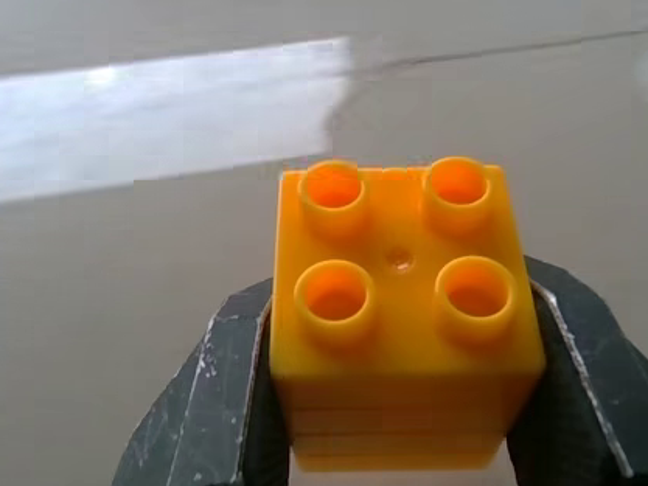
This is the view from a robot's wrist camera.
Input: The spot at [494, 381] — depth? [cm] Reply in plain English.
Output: The distance from the camera to the spot at [494, 381] is 7.0 cm.
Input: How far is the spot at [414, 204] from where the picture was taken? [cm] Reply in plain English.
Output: The z-distance from the camera to the spot at [414, 204] is 8.4 cm.
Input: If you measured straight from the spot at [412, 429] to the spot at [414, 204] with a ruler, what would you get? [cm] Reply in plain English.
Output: The Euclidean distance from the spot at [412, 429] to the spot at [414, 204] measures 3.0 cm.
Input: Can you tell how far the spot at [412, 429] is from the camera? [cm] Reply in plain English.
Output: In this image, the depth of the spot at [412, 429] is roughly 8.1 cm.
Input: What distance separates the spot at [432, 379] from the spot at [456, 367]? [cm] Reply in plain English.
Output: The distance of the spot at [432, 379] from the spot at [456, 367] is about 0.3 cm.
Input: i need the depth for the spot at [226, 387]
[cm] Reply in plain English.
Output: The spot at [226, 387] has a depth from the camera of 6.7 cm.
